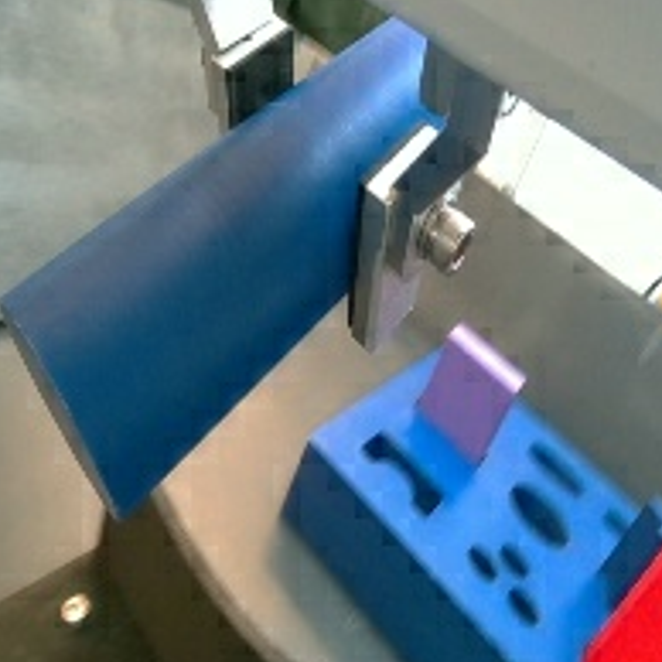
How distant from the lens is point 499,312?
1.857ft

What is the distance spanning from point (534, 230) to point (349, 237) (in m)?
0.47

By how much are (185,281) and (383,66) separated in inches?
2.86

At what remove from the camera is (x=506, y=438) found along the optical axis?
1.384ft

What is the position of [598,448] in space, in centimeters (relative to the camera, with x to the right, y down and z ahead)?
(25.3, 8.4, 51.9)

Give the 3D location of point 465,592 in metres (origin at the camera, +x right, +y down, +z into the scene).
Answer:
(0.071, 0.103, 0.282)

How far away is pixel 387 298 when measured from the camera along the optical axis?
0.14 metres

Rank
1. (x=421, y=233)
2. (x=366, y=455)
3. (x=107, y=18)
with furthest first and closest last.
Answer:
(x=107, y=18)
(x=366, y=455)
(x=421, y=233)

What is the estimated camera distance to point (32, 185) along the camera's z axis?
1.175 feet

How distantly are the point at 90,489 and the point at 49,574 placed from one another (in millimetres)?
52

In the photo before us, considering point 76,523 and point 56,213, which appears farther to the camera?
point 56,213

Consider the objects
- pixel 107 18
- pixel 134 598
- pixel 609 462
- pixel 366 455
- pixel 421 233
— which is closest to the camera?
pixel 421 233

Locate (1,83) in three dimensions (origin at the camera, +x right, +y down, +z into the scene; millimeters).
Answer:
(-227, -128, 352)

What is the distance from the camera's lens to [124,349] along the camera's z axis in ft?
0.34

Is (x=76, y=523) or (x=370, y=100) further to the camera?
(x=76, y=523)

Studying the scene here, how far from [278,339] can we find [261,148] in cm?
3.4

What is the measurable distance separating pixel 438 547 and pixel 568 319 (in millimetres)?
312

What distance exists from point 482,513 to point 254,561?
0.14 metres

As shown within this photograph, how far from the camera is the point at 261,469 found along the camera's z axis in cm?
35.4

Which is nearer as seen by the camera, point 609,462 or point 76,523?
point 76,523

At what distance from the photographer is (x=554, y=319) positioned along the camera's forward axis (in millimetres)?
543

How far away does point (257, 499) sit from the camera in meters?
0.33

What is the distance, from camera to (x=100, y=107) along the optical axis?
16.17 inches
